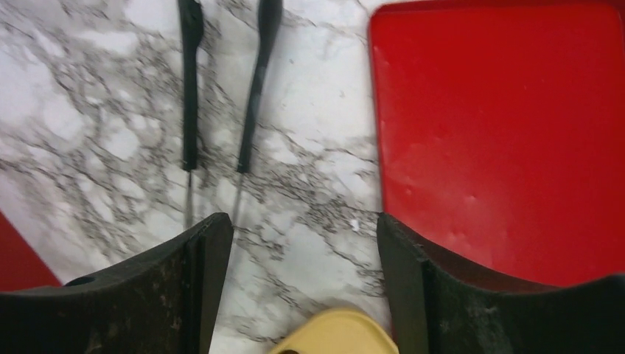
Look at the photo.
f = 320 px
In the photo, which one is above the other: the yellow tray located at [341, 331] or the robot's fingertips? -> The robot's fingertips appear above the yellow tray located at [341, 331] in the photo.
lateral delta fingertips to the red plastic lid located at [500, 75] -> For the red plastic lid located at [500, 75]: 144 millimetres to the right.
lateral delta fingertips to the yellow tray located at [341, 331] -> For the yellow tray located at [341, 331]: 24 millimetres to the right.
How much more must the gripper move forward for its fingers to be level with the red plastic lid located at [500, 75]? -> Around 129 millimetres to go.
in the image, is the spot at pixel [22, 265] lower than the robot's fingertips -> Yes.
